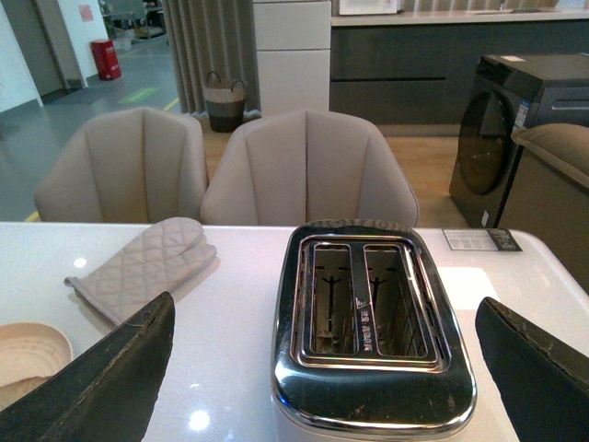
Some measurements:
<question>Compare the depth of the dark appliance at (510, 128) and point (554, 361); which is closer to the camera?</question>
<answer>Point (554, 361).</answer>
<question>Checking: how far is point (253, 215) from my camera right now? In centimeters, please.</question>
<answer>Its depth is about 89.9 cm.</answer>
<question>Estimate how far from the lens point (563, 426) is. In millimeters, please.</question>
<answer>72 mm from the camera.</answer>
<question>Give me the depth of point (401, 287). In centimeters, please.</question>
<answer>It's roughly 37.9 cm from the lens.</answer>
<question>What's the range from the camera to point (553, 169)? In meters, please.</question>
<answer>1.403 m.</answer>
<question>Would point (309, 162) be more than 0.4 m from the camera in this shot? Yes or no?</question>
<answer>yes</answer>
